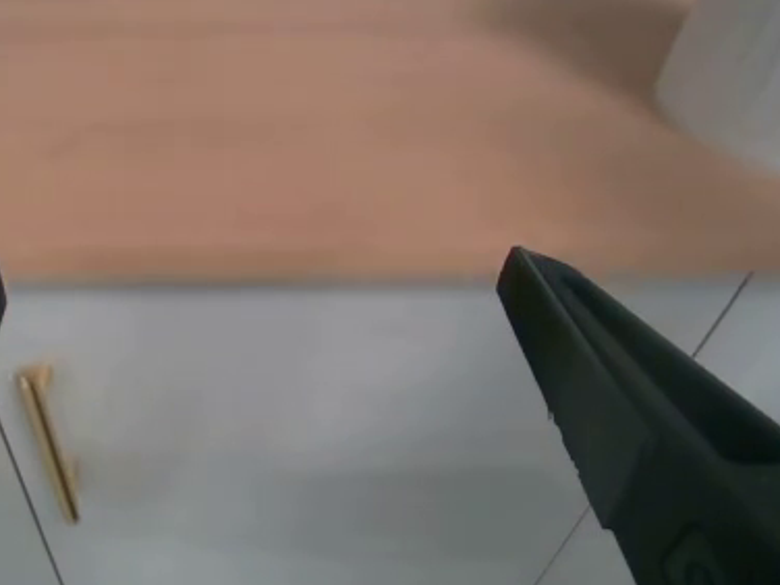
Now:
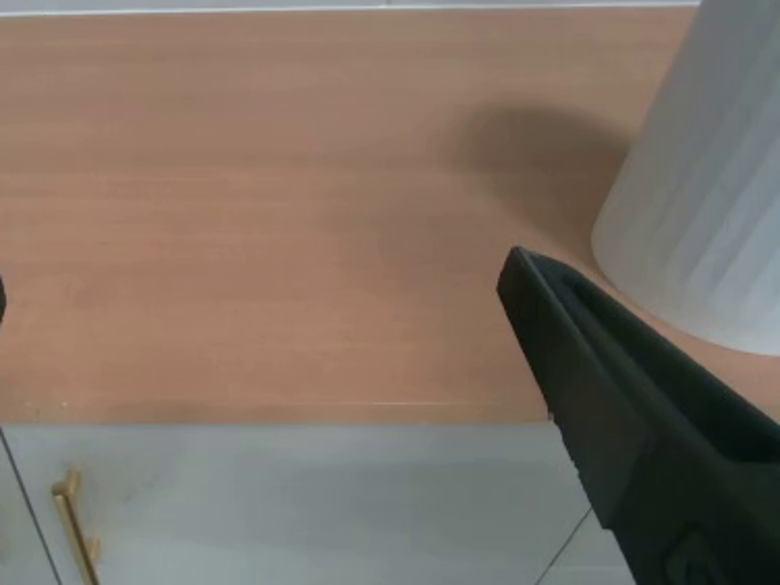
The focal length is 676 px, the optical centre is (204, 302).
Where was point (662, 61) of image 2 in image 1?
out of view
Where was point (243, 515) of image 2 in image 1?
[248, 416]
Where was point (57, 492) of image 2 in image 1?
[21, 376]
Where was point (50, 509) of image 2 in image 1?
[13, 398]
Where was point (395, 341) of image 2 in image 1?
[432, 182]
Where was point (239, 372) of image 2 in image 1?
[243, 211]
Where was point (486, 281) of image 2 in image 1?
[536, 129]
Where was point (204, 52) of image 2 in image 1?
out of view
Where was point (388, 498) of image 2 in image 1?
[422, 392]
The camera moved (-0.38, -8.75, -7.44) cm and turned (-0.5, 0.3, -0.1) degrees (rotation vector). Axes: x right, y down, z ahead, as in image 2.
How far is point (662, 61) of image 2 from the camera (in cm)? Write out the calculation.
In image 1: out of view, so can't triangulate
Depth by eye: about 69.4 cm
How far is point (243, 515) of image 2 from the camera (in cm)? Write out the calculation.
In image 1: (248, 416)
Lens distortion: small
Corrected for the turn = (248, 416) rotated by (0.5, -0.3, 0.1) degrees = (244, 410)
Parallax in y = 410 - 515 = -105 px
Pixels from centre = 410 - 302 = 108 px
Depth = (focal length * move down - pixels from centre * move ahead) / parallax = (676 * (-8.75) - 108 * (-7.44)) / (-105) = (-5915 - (-803.52)) / (-105) = -5111.48 / (-105) = 48.7 cm
